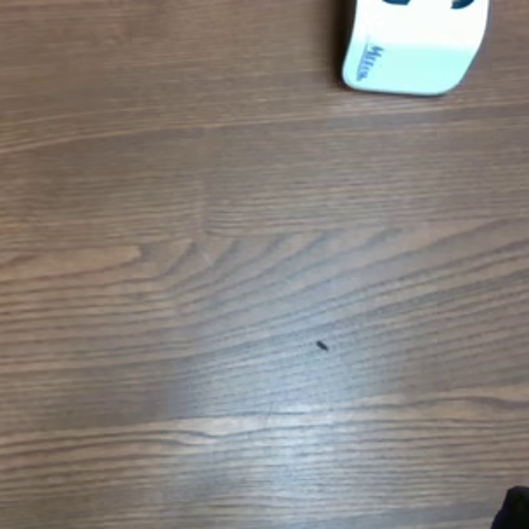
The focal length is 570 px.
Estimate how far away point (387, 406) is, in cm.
37.4
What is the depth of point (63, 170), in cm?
40.9
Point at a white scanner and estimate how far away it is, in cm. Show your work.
Position in the image: (417, 37)
Opposite edges: (349, 47), (479, 47)
Size in pixels = 479 - 349 = 130 px
Physical size ≈ 8.8 cm
Depth = focal length × physical size / size in pixels = 570 × 8.8 / 130 = 38.6 cm
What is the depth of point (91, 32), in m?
0.438
